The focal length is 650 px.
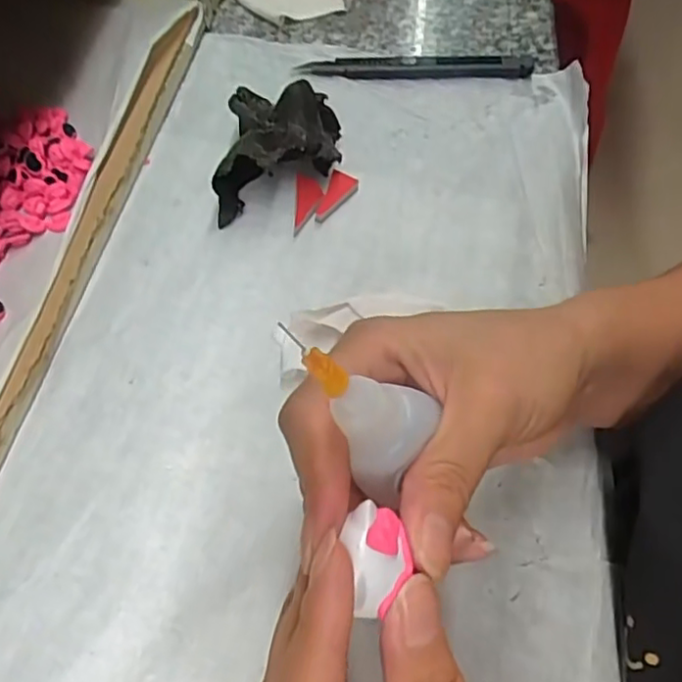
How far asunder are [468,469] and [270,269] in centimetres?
17.8

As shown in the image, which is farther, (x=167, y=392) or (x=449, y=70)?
(x=449, y=70)

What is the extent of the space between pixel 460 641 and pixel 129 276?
21.5cm

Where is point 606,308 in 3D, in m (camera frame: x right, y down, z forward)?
(0.095, -0.012, 0.232)

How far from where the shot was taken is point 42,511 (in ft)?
0.81

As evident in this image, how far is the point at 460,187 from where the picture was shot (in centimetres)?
35.4

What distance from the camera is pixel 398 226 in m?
0.33

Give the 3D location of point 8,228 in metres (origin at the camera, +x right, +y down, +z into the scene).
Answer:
(-0.156, -0.053, 0.303)

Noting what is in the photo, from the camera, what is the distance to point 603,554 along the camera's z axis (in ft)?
0.80

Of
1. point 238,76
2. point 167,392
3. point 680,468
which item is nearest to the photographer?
point 680,468

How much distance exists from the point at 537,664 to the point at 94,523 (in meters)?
0.17

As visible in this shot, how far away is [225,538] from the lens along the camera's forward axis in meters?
0.24

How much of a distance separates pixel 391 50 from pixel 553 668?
36.8 centimetres

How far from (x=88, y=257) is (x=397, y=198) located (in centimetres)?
16.0

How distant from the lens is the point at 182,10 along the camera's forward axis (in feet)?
1.29

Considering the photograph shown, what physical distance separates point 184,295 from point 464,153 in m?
0.18

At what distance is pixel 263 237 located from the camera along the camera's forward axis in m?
0.33

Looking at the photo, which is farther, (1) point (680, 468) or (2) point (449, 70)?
(2) point (449, 70)

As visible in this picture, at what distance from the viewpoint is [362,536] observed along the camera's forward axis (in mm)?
154

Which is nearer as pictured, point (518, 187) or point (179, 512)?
point (179, 512)

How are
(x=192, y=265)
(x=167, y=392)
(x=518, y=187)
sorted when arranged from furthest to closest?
(x=518, y=187) → (x=192, y=265) → (x=167, y=392)

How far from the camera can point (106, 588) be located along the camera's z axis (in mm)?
233

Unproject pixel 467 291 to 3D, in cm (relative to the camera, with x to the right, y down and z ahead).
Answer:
(6.0, -2.4, 30.7)
